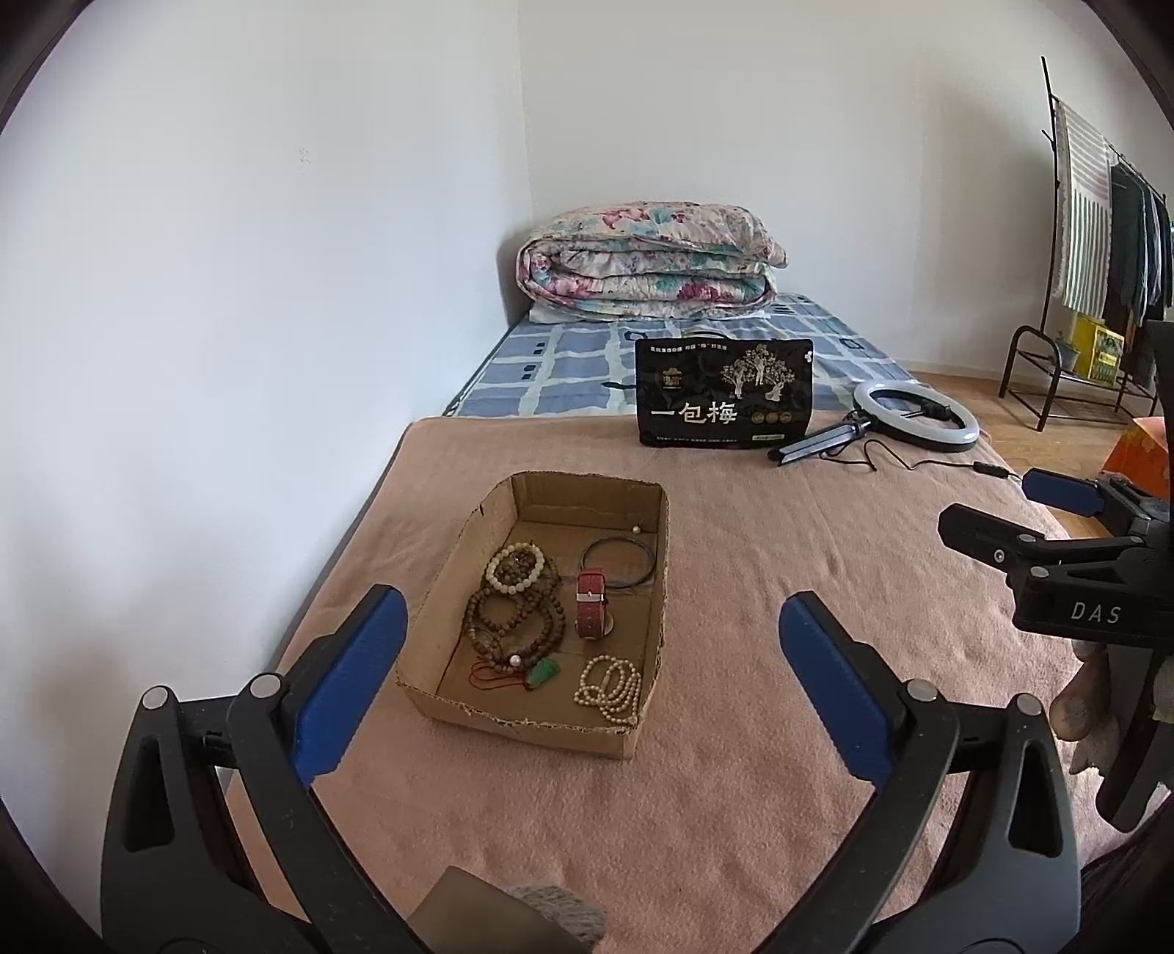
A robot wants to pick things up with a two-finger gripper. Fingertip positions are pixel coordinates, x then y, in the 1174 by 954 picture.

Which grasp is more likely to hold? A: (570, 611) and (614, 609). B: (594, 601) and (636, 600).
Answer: A

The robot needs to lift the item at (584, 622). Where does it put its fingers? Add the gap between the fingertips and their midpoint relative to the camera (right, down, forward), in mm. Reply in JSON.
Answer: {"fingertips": [[567, 615], [617, 615]], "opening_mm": 40, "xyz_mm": [3, 121, 346]}

